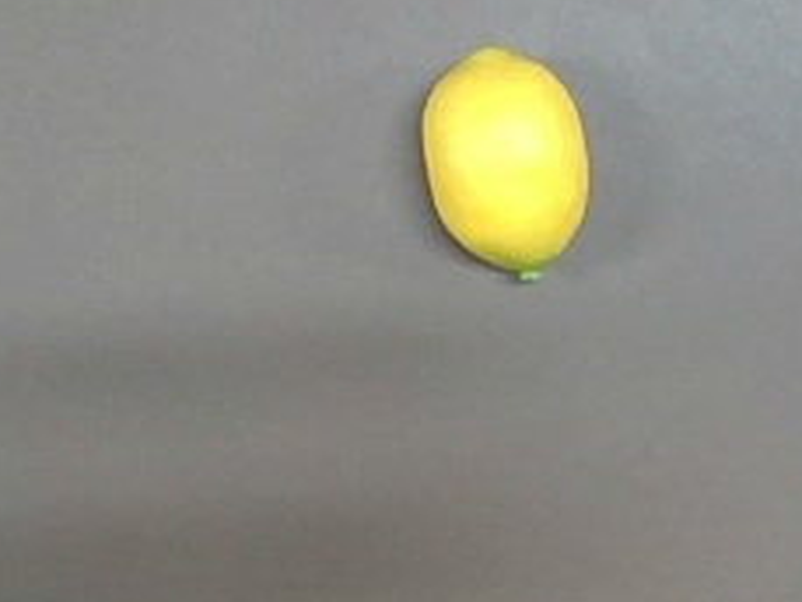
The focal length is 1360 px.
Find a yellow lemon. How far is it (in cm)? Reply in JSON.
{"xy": [506, 162], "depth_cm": 51.6}
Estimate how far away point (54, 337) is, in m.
0.565
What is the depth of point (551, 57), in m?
0.551
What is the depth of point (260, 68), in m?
0.552
